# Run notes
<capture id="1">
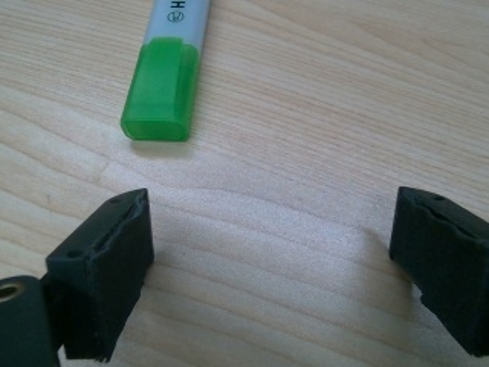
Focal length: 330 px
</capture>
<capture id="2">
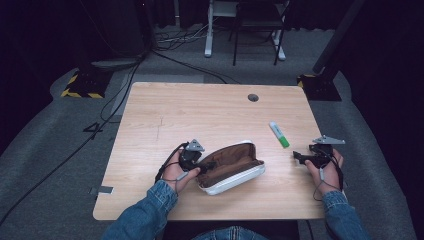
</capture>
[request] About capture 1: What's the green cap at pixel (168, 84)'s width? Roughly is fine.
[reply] 1 in
